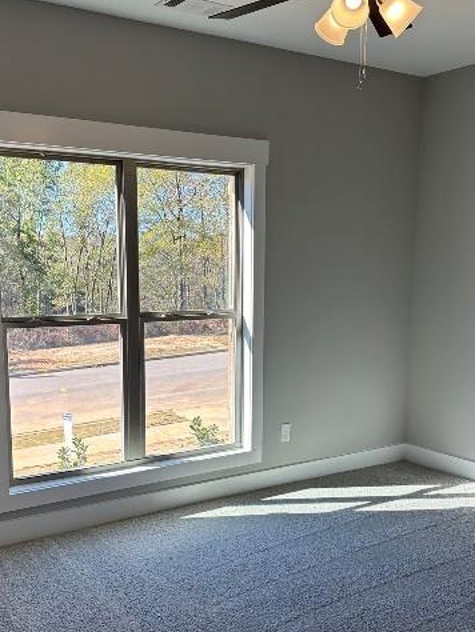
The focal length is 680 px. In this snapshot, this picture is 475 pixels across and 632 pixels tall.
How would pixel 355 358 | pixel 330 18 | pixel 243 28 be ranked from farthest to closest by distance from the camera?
pixel 355 358
pixel 243 28
pixel 330 18

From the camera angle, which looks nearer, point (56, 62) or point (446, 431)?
point (56, 62)

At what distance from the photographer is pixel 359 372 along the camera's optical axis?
4.94 meters

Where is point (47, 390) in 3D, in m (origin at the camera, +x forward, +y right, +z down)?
(3.65, -1.03, 0.40)

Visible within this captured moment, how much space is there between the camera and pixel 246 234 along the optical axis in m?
4.30

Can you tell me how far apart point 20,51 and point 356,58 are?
2144 mm

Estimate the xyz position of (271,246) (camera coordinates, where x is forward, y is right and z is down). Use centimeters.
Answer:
(438, 21, -43)

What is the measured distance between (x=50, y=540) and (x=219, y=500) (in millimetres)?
1121

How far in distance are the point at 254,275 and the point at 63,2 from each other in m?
1.79

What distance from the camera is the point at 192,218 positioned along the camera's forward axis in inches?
164

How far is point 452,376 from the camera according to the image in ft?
16.2

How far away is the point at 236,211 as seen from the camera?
14.2ft

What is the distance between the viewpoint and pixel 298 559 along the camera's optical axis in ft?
11.1

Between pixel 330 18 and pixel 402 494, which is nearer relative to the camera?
pixel 330 18

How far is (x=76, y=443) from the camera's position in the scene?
3795mm

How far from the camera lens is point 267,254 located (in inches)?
172

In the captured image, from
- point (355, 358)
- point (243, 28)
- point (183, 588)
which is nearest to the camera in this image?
point (183, 588)

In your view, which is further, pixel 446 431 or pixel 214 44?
pixel 446 431

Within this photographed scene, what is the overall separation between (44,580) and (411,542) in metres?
1.94

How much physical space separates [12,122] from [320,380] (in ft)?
8.34

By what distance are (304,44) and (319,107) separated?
44 centimetres

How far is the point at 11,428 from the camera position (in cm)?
353

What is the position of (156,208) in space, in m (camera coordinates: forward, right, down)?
(4.01, -0.47, -0.61)
